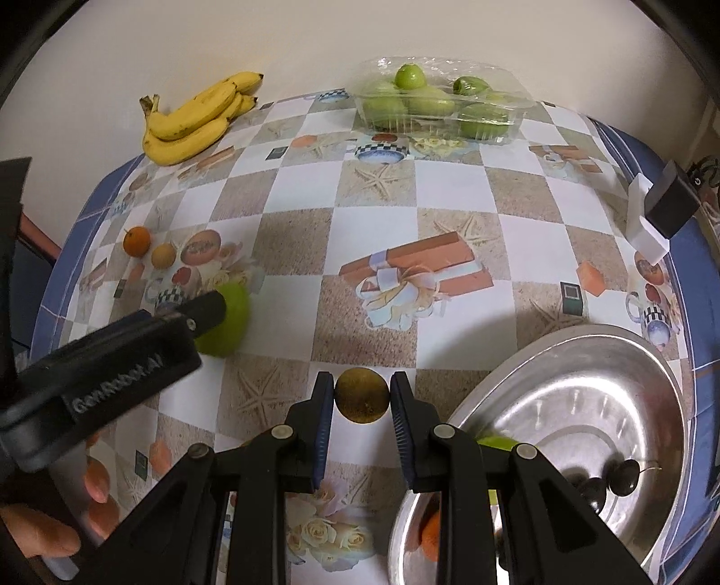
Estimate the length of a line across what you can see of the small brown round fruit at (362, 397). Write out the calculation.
Real size ≈ 2.6 cm
Edges: (362, 367), (362, 423)
Size in pixels = 423 - 367 = 56 px
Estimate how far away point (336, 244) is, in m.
0.203
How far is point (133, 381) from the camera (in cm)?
6.3
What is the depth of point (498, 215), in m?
0.192
